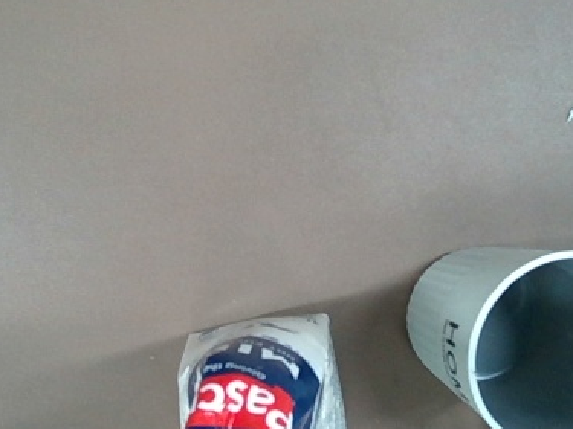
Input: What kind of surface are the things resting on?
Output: They are on a plain, smooth, brownish-grey surface.
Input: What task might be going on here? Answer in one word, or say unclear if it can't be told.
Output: Unclear
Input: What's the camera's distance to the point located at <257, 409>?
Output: Its depth is about 6.4 in.
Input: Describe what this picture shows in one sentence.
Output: A pale grey cup lies tipped on its side near a clear-wrapped item with a red and dark blue label, both on a plain brownish surface.
